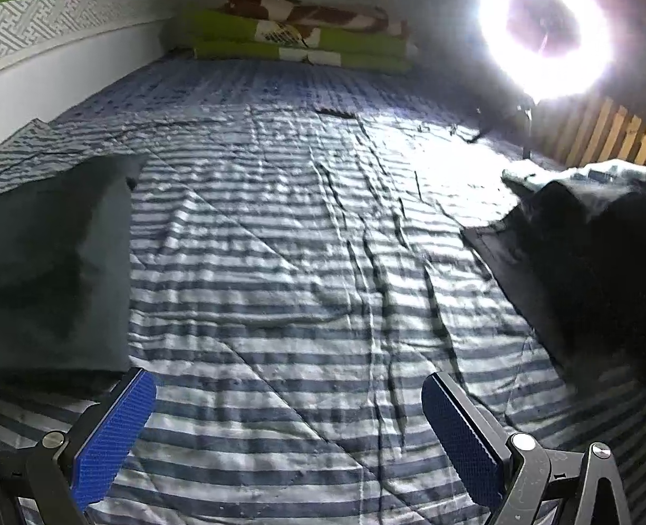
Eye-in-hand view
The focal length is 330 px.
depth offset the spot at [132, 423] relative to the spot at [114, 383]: -9.9 centimetres
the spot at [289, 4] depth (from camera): 87.4 centimetres
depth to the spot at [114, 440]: 6.6 centimetres
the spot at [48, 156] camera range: 37.8 centimetres
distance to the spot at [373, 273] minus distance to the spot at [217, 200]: -5.1 centimetres
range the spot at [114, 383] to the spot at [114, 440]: 14.3 centimetres
